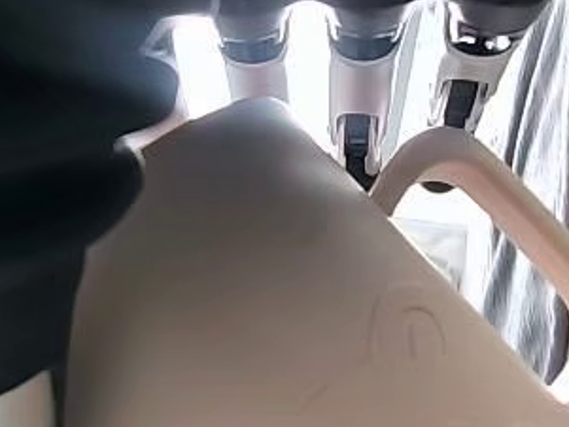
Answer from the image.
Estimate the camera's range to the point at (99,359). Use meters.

~0.094 m

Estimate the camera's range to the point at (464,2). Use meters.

~0.105 m

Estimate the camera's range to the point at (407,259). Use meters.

~0.105 m

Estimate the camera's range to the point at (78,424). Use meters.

~0.092 m

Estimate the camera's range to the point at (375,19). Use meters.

~0.117 m

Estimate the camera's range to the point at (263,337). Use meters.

~0.093 m

